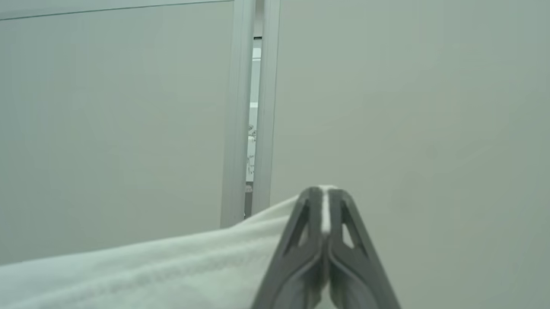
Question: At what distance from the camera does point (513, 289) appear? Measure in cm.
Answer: 52.4 cm or so.

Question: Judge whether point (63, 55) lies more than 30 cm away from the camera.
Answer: yes

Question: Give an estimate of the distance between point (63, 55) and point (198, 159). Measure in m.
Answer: I get 0.311 m.

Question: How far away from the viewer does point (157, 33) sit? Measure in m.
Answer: Looks like 0.669 m.

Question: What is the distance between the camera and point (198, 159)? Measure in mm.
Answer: Looks like 637 mm.

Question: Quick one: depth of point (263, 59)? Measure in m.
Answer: About 0.629 m from the camera.

